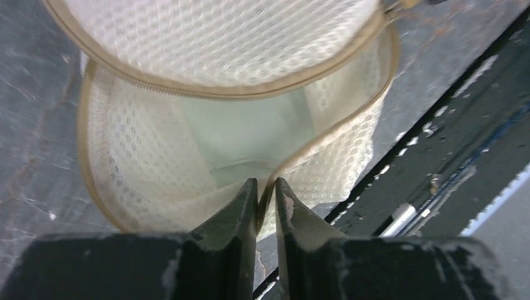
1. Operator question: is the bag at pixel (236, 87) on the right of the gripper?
no
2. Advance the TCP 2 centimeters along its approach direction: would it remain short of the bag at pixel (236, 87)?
no
